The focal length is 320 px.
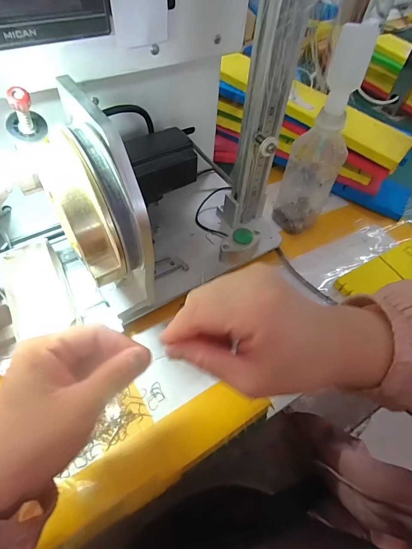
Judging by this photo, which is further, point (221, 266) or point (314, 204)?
point (314, 204)

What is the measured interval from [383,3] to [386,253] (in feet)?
3.34

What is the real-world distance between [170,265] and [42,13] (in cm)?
24.2

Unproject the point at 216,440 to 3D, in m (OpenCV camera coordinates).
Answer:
(0.010, 0.152, 0.290)

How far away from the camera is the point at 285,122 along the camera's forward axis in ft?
1.52

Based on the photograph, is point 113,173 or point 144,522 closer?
point 113,173

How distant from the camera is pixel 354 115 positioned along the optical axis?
45.7 centimetres

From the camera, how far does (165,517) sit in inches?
14.80

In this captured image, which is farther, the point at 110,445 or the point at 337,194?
the point at 337,194

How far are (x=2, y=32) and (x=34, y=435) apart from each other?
269 millimetres

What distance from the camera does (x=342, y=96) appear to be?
1.101 feet

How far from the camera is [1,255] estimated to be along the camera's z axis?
33.2 cm

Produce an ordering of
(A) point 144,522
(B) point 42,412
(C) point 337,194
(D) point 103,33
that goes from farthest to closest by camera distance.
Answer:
(C) point 337,194
(A) point 144,522
(D) point 103,33
(B) point 42,412

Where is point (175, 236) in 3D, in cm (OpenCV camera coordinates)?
(-3.9, -4.9, 40.8)

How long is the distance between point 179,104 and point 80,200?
0.26 metres

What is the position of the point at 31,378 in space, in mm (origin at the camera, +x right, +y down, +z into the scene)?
(-94, 56, 172)

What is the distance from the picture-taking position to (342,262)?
45.0cm

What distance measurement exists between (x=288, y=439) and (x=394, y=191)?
418mm

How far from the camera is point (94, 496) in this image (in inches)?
10.30

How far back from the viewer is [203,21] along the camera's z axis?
0.31 m

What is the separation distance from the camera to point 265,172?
375 mm

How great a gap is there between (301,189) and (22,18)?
0.31 m

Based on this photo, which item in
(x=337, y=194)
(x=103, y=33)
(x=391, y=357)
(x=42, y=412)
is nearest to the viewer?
(x=42, y=412)
